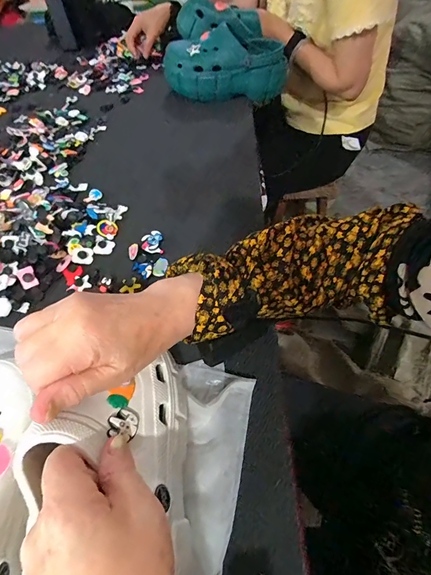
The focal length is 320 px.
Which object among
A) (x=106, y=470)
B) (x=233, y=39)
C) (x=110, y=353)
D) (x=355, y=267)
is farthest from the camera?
(x=233, y=39)

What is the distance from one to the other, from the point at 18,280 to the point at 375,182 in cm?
188.6

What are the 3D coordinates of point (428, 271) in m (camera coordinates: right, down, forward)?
(0.165, -0.012, 0.250)

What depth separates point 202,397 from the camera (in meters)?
0.313

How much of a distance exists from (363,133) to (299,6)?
325mm

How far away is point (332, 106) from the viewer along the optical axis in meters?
0.830

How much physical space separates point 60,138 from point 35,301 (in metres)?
0.388

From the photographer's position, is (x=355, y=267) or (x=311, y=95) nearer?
(x=355, y=267)

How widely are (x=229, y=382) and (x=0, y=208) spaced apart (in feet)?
1.463

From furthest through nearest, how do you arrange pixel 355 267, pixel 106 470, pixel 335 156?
1. pixel 335 156
2. pixel 355 267
3. pixel 106 470

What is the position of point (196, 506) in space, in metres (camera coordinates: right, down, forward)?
(-0.016, 0.175, 0.259)

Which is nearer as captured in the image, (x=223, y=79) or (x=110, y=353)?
(x=110, y=353)

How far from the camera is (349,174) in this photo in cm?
178.2

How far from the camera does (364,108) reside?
0.810m

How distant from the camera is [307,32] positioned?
725mm

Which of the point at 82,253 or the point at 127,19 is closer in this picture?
the point at 82,253

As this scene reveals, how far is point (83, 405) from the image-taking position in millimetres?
227

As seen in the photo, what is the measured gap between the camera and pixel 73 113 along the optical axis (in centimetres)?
69.6

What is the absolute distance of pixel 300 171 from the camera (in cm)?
97.1

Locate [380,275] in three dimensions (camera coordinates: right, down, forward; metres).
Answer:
(0.141, -0.011, 0.278)

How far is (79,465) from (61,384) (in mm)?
50

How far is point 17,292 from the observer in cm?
41.1

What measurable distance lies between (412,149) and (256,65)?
5.739 ft
